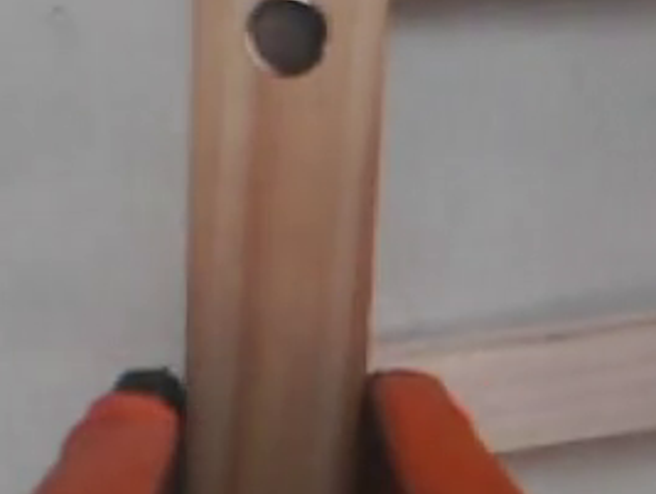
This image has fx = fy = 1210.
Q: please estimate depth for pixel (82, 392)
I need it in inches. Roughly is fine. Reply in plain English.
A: The depth is 7 inches.
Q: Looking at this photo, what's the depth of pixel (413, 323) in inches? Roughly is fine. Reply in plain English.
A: Its depth is about 8 inches.
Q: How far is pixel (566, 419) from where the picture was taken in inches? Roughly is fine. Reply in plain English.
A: 8 inches, roughly.
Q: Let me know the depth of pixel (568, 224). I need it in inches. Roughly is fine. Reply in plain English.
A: Somewhere near 8 inches.
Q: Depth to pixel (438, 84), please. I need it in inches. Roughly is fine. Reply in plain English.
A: I'd estimate 7 inches.
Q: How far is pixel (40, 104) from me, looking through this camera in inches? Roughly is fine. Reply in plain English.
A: Around 7 inches.
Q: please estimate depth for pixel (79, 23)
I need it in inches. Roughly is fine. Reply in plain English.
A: Looks like 7 inches.
